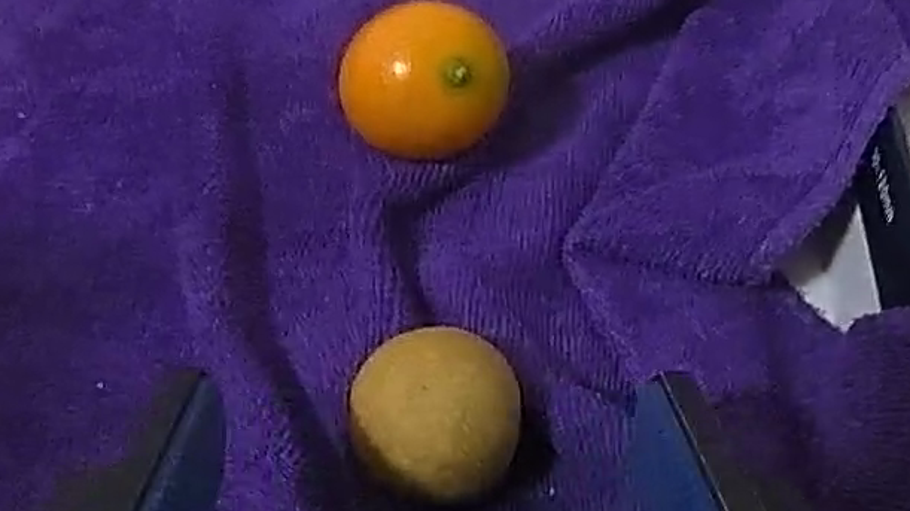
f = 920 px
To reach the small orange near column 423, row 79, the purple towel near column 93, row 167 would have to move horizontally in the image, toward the right.
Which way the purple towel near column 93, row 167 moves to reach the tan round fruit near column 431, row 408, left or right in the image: right.
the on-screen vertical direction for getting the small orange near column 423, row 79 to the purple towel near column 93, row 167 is down
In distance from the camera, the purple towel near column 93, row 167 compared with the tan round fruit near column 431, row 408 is farther.
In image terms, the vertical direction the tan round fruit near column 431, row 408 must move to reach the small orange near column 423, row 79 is up.
